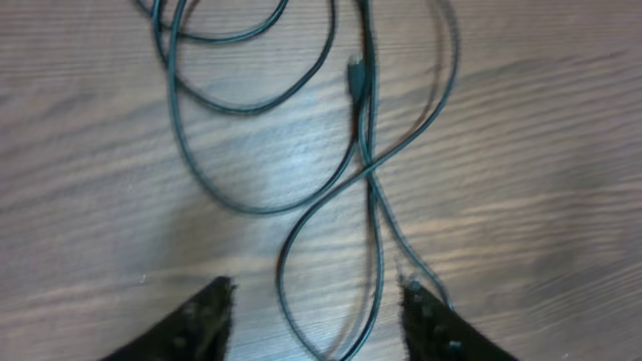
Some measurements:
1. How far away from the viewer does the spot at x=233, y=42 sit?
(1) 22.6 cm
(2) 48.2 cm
1
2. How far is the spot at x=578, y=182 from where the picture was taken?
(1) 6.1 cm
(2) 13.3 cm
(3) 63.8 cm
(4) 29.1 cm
4
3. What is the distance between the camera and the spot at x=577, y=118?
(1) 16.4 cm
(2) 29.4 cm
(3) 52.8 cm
2
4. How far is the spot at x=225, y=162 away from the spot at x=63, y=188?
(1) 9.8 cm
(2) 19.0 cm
1
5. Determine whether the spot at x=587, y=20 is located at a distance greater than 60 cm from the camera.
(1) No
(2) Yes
1
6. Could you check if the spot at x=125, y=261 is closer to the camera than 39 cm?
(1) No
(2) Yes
2
